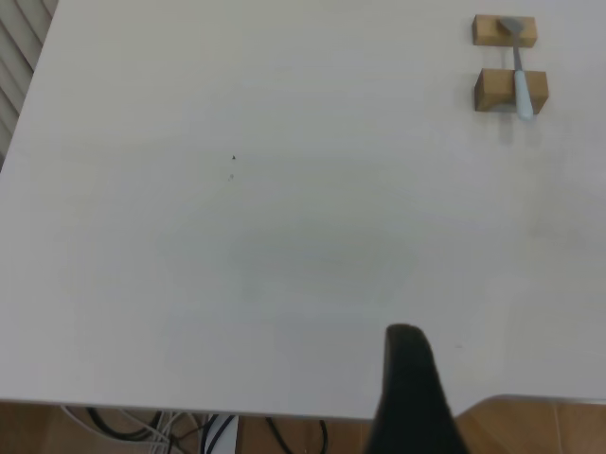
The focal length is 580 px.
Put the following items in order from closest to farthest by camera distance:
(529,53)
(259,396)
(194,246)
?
(259,396), (194,246), (529,53)

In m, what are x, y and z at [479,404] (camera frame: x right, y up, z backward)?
(0.137, -0.138, -0.472)

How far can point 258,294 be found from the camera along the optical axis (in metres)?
0.500

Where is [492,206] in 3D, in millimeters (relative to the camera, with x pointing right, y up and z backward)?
(168, 25, -535)

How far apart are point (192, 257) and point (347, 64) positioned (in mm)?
262

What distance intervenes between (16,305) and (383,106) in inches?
15.16

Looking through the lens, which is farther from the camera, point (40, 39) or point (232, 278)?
point (40, 39)

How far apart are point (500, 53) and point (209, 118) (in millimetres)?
310

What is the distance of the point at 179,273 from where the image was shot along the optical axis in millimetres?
509

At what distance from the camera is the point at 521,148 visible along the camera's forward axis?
1.843ft

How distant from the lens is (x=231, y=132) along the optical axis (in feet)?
1.881

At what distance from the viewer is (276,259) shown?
514 millimetres

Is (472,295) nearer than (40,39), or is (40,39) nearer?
(472,295)

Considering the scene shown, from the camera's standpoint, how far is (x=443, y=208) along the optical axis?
0.534 meters

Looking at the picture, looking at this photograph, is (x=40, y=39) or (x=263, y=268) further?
(x=40, y=39)

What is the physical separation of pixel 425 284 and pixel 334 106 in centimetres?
20.6

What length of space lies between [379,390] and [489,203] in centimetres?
46.6

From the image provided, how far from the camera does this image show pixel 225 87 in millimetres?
598

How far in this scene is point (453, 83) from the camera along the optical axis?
0.597m

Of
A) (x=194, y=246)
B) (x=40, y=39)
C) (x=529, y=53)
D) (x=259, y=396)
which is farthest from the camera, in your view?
(x=40, y=39)

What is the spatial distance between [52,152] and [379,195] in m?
0.317

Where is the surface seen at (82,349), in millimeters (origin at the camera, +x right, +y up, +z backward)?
(-186, -95, -482)

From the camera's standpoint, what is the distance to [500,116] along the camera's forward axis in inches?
22.77
